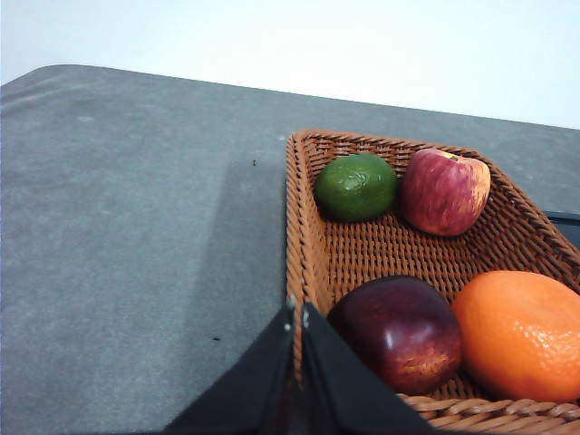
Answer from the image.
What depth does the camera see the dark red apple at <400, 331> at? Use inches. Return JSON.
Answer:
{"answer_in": 7.6}
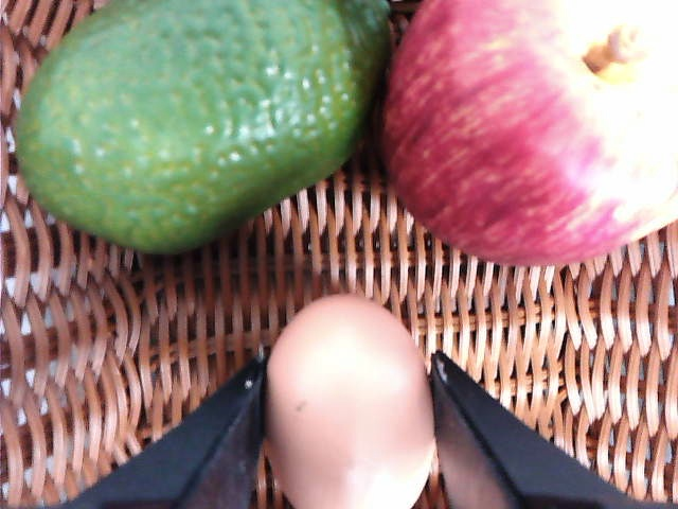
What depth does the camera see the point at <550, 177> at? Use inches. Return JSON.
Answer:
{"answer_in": 3.1}
